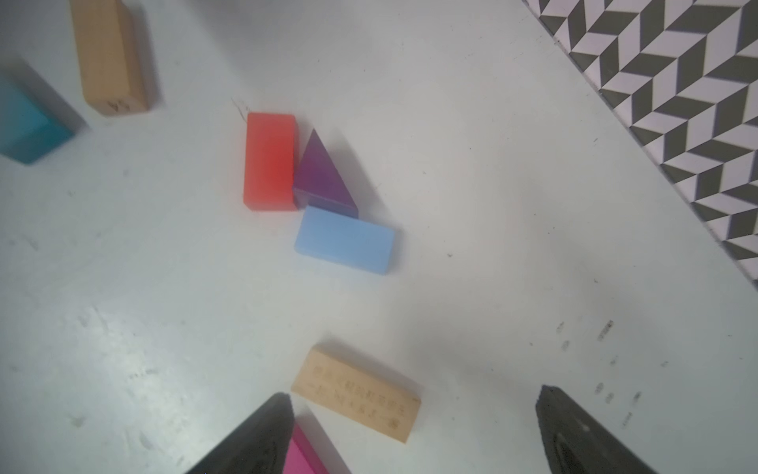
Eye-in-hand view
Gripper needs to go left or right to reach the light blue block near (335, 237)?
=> Left.
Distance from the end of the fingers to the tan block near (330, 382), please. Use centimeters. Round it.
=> Roughly 7 cm.
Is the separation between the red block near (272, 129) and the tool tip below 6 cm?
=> No.
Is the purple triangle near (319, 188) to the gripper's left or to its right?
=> Left.
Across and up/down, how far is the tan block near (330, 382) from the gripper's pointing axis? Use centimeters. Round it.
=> 4 cm left, 5 cm down.
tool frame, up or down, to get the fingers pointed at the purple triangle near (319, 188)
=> Up.
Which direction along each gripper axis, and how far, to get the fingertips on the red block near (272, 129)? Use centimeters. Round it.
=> 8 cm left, 7 cm up, 12 cm forward.
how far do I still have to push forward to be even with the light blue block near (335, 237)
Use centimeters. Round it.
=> Roughly 9 cm.
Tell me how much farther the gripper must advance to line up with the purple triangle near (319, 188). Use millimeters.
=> Roughly 96 mm.
